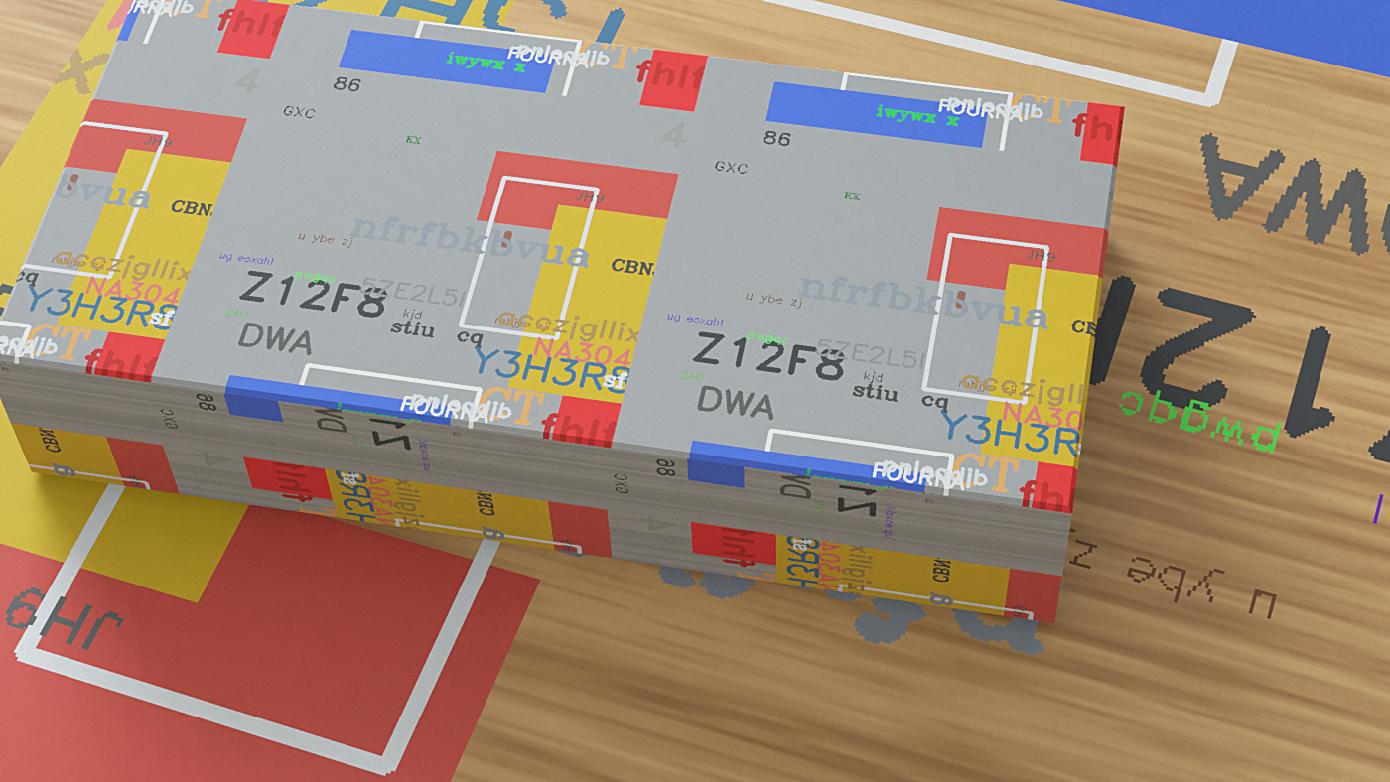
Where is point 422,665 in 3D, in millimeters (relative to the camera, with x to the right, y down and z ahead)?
(-45, 45, 443)

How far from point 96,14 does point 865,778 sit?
8.79 inches

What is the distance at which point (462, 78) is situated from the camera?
0.469 m

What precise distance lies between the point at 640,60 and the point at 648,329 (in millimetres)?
59

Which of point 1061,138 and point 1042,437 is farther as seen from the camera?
point 1061,138

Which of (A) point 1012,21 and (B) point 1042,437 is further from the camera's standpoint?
(A) point 1012,21

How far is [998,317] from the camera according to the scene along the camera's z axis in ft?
1.430

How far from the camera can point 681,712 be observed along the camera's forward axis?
436mm

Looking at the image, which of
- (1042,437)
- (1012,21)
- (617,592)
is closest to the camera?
(1042,437)

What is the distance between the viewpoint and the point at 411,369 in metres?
0.433

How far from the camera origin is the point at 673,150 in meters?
0.458

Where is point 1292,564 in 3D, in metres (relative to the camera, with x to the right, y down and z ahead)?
(0.100, 0.029, 0.449)

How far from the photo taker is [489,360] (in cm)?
43.4

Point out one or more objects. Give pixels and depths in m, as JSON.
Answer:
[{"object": "box", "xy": [575, 299], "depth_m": 0.441}]

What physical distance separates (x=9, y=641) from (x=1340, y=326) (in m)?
0.237

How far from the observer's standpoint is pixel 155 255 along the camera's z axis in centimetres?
44.8

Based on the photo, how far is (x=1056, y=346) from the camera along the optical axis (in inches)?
17.02
